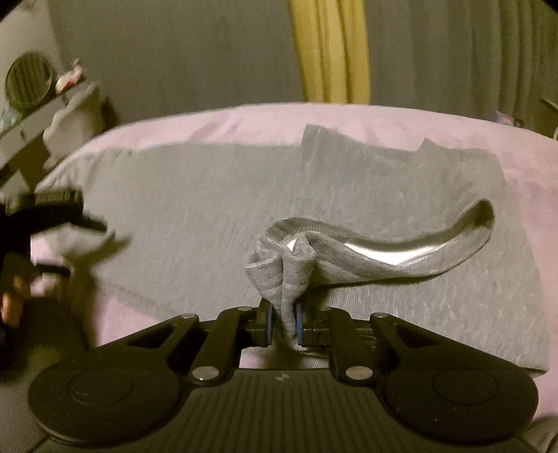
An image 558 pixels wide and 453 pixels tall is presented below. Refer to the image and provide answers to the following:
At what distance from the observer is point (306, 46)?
35.88 inches

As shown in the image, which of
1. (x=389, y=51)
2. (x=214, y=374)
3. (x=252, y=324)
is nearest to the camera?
(x=214, y=374)

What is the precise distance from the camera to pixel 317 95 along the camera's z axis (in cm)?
106.8

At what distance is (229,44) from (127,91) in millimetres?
744

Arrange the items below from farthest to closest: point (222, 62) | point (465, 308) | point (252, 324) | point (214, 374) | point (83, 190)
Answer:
point (222, 62)
point (83, 190)
point (465, 308)
point (252, 324)
point (214, 374)

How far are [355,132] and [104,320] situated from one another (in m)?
0.420

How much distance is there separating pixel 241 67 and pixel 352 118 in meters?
0.913

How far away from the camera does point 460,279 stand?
0.550ft

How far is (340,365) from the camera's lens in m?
0.061

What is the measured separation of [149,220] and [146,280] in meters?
0.077

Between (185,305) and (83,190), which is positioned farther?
(83,190)

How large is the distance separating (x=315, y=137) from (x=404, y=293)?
0.605 ft

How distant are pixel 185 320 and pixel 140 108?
5.498ft

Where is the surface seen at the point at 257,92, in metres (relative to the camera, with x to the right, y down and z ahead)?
(-0.131, -0.717, 1.114)

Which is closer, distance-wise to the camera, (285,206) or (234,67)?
(285,206)

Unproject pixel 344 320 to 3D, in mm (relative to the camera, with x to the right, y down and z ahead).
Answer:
(21, 29, 89)

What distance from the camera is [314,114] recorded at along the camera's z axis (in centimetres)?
45.2

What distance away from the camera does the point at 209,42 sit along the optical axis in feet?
3.091

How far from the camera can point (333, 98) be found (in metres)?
1.053

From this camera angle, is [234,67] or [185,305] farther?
[234,67]

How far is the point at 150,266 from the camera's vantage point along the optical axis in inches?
9.09

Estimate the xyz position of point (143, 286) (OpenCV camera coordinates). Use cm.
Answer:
(-13.4, 4.3, 21.9)

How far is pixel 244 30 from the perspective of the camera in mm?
882
